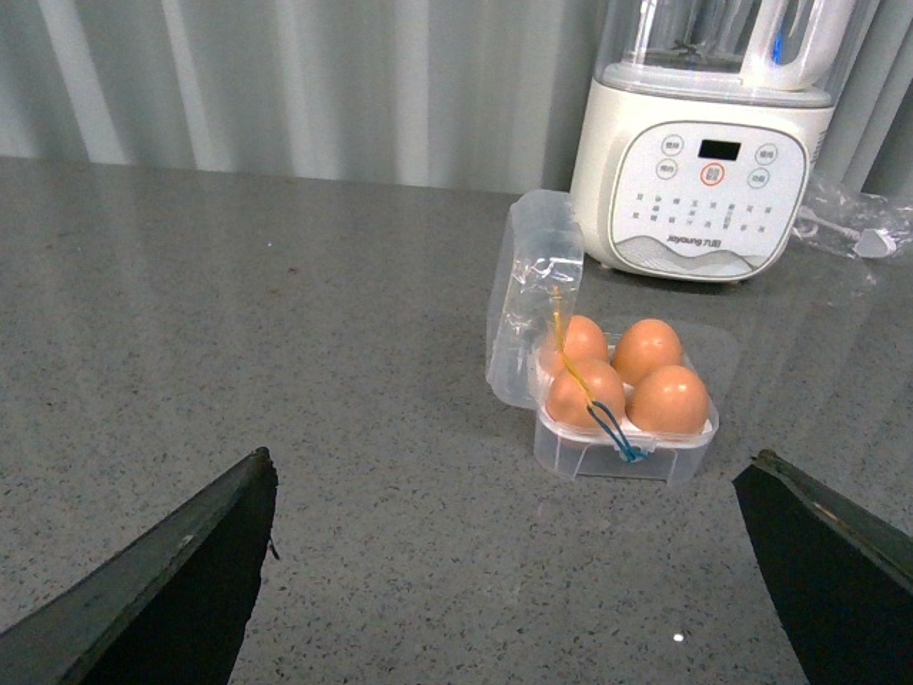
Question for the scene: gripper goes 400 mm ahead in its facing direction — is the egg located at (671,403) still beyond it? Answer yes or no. no
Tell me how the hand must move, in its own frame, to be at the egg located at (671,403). right 105 mm / down 104 mm / forward 168 mm
